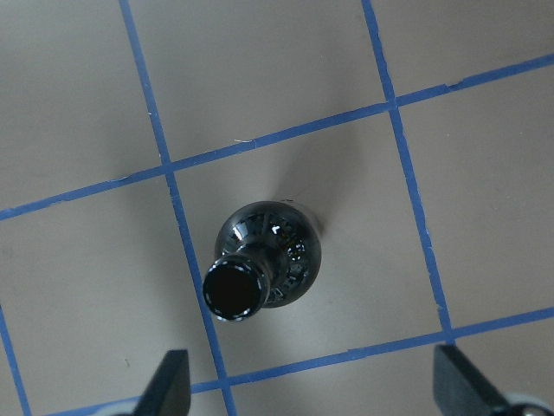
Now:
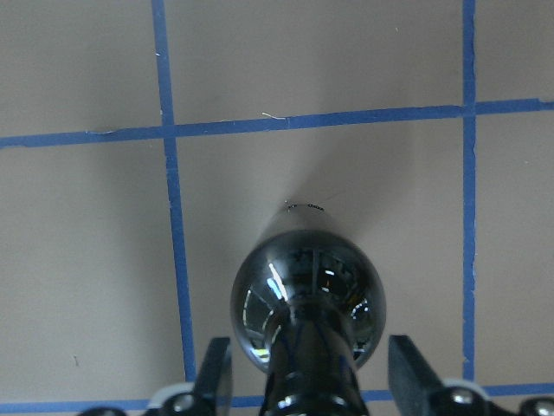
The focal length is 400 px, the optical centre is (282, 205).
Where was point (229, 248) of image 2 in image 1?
hidden
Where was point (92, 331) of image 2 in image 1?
[135, 336]
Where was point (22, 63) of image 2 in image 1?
[55, 140]
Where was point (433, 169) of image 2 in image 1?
[374, 155]
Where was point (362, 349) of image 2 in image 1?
[303, 278]
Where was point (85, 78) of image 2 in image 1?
[101, 141]
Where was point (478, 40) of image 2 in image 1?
[386, 50]
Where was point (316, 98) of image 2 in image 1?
[272, 120]
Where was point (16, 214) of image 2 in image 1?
[66, 253]
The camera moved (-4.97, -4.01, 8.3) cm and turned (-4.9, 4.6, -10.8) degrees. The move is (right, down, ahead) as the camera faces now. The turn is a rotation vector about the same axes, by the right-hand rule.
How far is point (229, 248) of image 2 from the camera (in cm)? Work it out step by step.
In image 1: hidden, so can't triangulate
Estimated depth: about 33.8 cm
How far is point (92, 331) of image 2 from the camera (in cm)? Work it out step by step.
In image 1: (135, 336)
Lens distortion: small
With the camera's turn undone = (135, 336) rotated by (4.9, -4.6, 10.8) degrees = (82, 270)
Shift in y = 270 - 331 = -61 px
Pixels from centre = 270 - 205 = 65 px
Depth = (focal length * move down - pixels from centre * move ahead) / shift = (400 * (-4.01) - 65 * 8.3) / (-61) = (-1604 - 539.5) / (-61) = -2143.5 / (-61) = 35.1 cm
